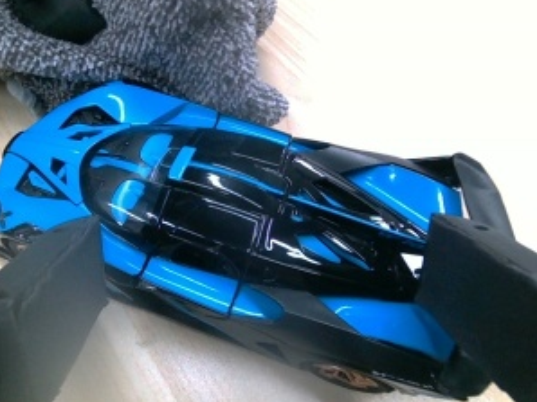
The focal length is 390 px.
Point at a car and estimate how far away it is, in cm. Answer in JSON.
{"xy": [265, 231], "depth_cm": 9.7}
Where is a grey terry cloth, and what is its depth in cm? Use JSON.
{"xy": [175, 44], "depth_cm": 12.5}
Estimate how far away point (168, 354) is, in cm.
11.2
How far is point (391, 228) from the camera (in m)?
0.100
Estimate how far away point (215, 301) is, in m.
0.096
